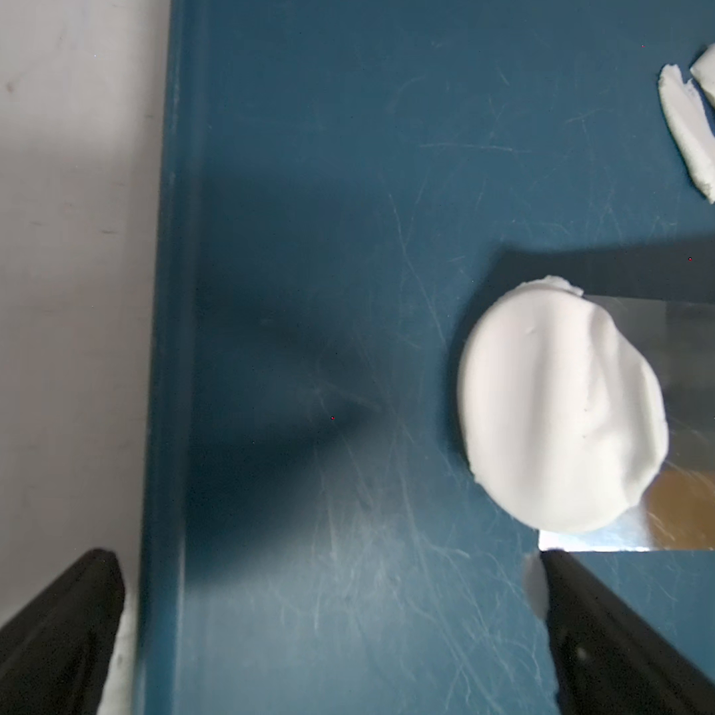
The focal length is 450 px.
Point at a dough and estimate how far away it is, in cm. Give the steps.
Pixel: (564, 426)
Endpoints: (480, 319), (630, 506)
Apparent size = sqrt((630 - 480)^2 + (506 - 319)^2) = 240 px
True size: about 7.5 cm
Depth = focal length * true size / apparent size = 450 * 7.5 / 240 = 14.1 cm
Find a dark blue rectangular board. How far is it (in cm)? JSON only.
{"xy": [422, 148], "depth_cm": 13.3}
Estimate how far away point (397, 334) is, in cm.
13.1
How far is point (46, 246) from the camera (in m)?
0.10
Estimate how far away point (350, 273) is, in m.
0.12
